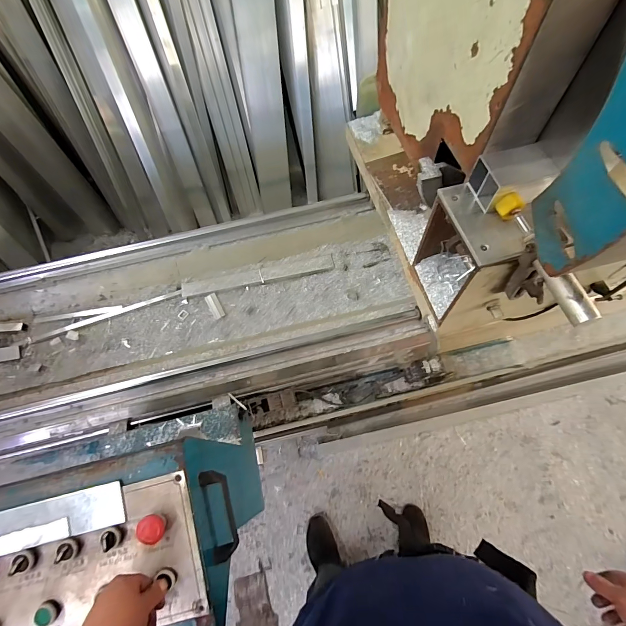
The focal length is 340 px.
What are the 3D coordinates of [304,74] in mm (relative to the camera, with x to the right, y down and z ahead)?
(-34, -994, 1412)

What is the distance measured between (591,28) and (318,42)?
1.26 meters

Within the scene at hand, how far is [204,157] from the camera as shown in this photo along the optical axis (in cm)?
153.6

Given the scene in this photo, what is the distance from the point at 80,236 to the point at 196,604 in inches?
74.90

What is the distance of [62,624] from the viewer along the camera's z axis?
0.48m

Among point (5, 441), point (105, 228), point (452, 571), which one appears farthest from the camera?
point (105, 228)

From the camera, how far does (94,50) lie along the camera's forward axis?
121.7cm

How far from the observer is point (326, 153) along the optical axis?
1658 millimetres

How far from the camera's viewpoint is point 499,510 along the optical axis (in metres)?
1.22

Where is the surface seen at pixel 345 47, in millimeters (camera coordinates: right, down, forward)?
(133, -1103, 1403)

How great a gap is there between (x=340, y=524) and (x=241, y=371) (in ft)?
2.50

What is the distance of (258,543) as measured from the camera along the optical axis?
1237 mm

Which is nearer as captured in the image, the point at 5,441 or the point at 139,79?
the point at 5,441

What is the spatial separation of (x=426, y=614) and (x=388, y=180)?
3.219 ft

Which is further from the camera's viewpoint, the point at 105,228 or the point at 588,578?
the point at 105,228

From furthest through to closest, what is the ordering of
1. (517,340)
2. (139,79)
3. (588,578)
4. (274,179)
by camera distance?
(274,179), (139,79), (517,340), (588,578)

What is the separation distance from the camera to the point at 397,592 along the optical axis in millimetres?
330

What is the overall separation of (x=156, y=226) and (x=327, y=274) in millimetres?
1243

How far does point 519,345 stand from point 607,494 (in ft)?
2.24

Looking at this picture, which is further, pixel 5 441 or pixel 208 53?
pixel 208 53

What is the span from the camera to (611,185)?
33.6 cm

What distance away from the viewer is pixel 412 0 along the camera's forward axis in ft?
2.25

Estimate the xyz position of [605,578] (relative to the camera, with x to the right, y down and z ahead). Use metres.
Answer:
(0.450, 0.408, 0.520)
